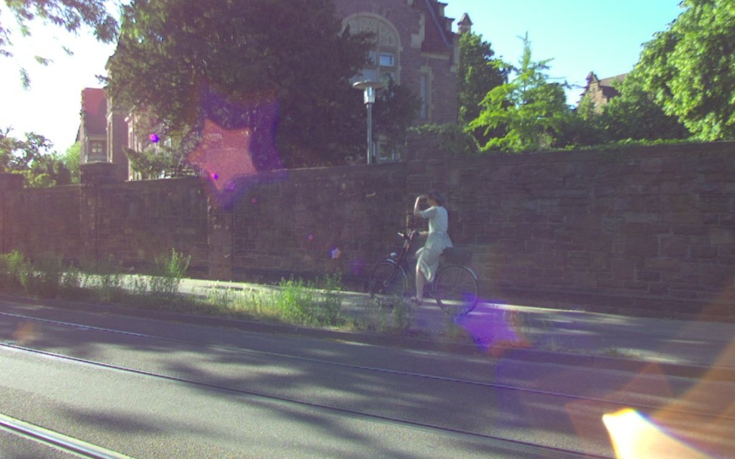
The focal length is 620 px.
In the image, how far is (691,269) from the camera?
8957 millimetres

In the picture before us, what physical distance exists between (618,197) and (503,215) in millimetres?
1604

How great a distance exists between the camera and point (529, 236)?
997 centimetres

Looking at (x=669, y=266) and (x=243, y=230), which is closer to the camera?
(x=669, y=266)

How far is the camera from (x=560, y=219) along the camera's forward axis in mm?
9737

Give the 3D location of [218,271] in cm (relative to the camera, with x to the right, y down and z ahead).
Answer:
(-320, 87, 1306)

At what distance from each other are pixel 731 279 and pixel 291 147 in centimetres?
1281

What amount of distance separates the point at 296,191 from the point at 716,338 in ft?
23.5

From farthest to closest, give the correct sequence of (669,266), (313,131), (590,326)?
(313,131)
(669,266)
(590,326)

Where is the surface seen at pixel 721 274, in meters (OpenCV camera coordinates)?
(4.50, 0.55, 8.82)

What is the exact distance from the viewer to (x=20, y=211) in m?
17.3

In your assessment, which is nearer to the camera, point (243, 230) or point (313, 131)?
point (243, 230)

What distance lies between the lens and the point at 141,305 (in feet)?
32.1

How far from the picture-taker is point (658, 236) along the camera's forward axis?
9.13 m

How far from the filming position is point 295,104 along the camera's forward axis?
20.0 m

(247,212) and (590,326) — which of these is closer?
(590,326)

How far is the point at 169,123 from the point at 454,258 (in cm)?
1623

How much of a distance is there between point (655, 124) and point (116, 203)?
6738 centimetres

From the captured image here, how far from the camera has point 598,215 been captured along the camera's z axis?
9.48 metres

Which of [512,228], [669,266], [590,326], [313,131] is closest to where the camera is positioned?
[590,326]

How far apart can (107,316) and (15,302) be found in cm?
283

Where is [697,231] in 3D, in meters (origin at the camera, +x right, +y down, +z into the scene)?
(4.24, 0.02, 8.87)

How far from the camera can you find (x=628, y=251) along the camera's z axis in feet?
30.5
